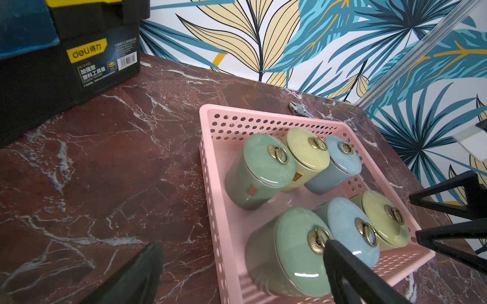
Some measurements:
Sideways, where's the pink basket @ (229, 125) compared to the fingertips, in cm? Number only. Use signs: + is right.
-2.3
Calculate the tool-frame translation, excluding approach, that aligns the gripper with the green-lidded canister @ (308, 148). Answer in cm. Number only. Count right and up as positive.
10.0, -2.6
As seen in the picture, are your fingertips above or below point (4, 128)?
below
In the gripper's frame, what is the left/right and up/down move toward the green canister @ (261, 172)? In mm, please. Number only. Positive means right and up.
22, -28
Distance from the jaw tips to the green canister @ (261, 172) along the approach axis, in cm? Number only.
11.2
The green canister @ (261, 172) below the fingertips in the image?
no
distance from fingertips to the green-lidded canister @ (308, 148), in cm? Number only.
20.2
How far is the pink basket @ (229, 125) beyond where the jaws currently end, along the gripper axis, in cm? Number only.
20.6
